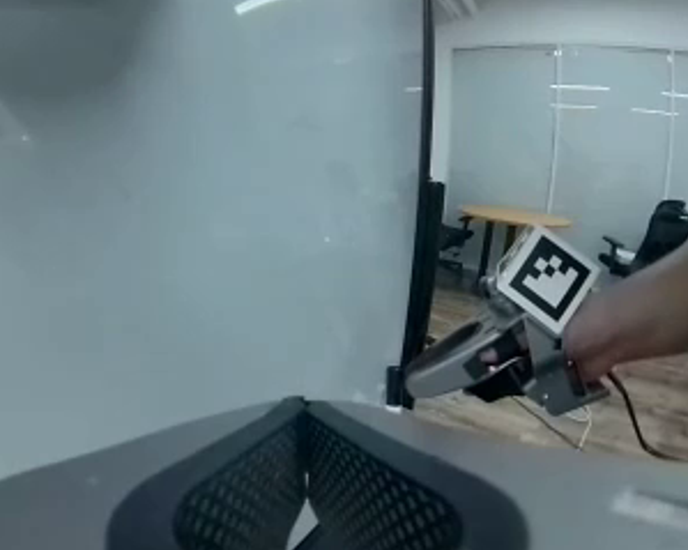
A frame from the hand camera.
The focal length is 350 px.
Could you check which is nearer to the camera, the surface at column 383, row 316 or the surface at column 100, row 107?
I'd say the surface at column 100, row 107.
Is the surface at column 449, row 284 at less than 6 m from the camera?
Yes
Report the depth value at the surface at column 479, row 157.
It's 3.382 m away.
Would the surface at column 111, row 224 be farther from the viewpoint than the surface at column 438, row 173?
No
Depth of the surface at column 205, row 97 from the viewer?
The depth is 0.115 m.
How far do you reckon the surface at column 383, row 316 is from the surface at column 479, row 157?
Around 3.576 m.
I'm wondering how far the surface at column 438, row 173 is from the surface at column 111, row 224.
Around 3.847 m.
